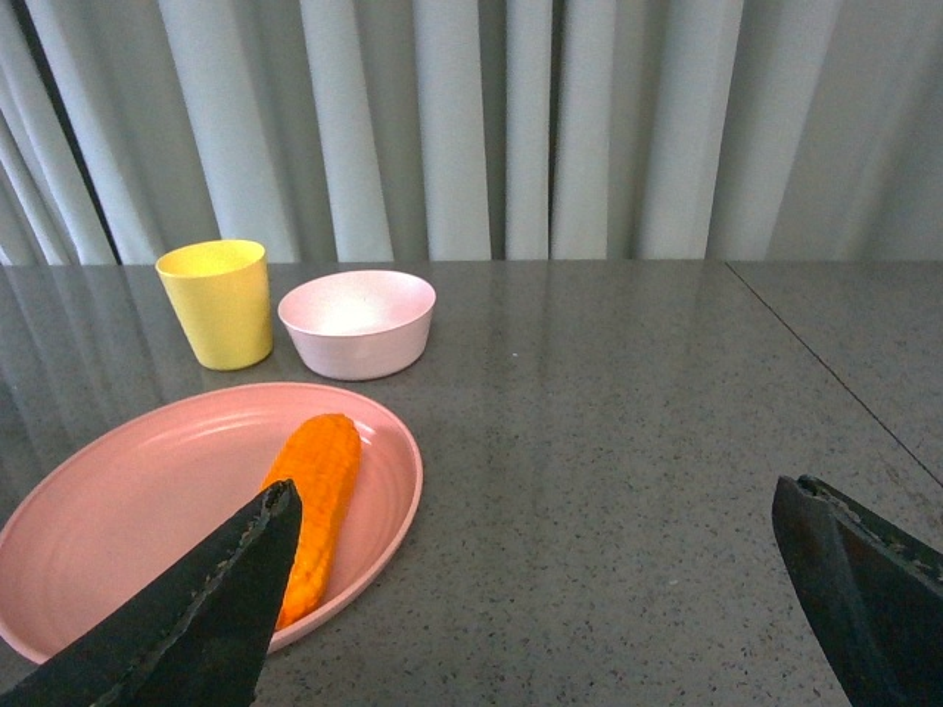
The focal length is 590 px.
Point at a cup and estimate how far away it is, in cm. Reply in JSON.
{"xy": [214, 280], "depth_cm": 40.3}
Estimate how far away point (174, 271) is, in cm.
43.5
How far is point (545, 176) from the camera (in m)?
0.610
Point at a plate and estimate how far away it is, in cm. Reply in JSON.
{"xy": [149, 489], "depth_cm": 32.9}
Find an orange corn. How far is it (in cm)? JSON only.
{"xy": [318, 457], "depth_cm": 30.3}
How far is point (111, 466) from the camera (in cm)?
33.4
